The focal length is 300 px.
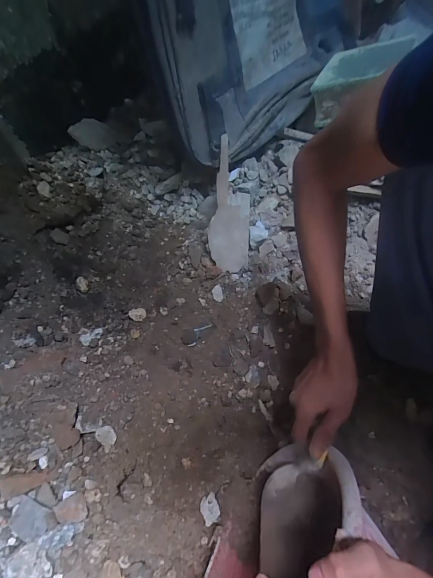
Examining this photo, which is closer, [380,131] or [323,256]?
[380,131]

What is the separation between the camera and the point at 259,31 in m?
0.641

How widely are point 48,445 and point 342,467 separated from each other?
0.437 meters

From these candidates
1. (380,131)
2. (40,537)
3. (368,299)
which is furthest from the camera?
(368,299)

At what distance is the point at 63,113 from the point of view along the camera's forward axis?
69.6 centimetres

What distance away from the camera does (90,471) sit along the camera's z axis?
46.7cm

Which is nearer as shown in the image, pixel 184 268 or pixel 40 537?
pixel 40 537

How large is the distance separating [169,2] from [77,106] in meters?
0.404

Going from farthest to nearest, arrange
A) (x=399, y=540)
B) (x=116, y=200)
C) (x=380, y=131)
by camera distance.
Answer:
(x=116, y=200) → (x=399, y=540) → (x=380, y=131)

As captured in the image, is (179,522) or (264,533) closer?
(264,533)

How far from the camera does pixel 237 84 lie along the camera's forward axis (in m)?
0.624

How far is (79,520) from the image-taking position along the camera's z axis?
0.436m

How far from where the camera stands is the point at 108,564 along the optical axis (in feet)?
1.461

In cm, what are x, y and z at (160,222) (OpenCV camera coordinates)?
(-12.9, -15.4, 71.0)

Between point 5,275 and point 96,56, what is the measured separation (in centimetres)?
55.3

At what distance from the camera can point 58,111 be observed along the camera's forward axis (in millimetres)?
685

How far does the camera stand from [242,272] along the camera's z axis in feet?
2.206

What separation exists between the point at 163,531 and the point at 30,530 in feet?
0.610

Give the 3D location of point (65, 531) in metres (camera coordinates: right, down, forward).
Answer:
(-0.212, 0.340, 0.428)

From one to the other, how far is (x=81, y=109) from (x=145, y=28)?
290 mm

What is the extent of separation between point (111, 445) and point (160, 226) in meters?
0.457

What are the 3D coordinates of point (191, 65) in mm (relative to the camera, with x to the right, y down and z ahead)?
(-50, -446, 608)

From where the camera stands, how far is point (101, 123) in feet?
2.493
